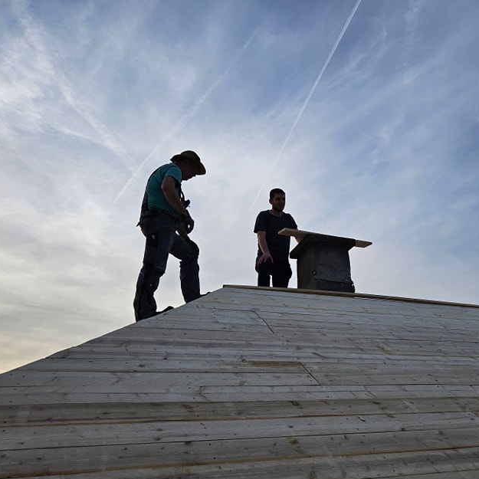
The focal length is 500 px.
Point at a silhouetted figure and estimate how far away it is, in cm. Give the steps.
Pixel: (168, 233)
Endpoints: (155, 314), (178, 153)
Span in pixels = √((178 - 155)² + (314 - 153)²) = 163 px
Real span ≈ 162.1 cm
Distance from the camera = focal length × real span / span in pixels = 500 × 162.1 / 163 = 497.2 cm
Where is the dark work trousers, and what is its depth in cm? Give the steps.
Pixel: (159, 259)
Endpoints: (155, 315), (171, 214)
Span in pixels = √((171 - 155)² + (315 - 214)²) = 102 px
Real span ≈ 100.9 cm
Distance from the camera = focal length × real span / span in pixels = 500 × 100.9 / 102 = 494.6 cm
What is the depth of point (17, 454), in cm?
213.5
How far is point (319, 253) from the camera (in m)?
6.690
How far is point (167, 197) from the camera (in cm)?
479.9
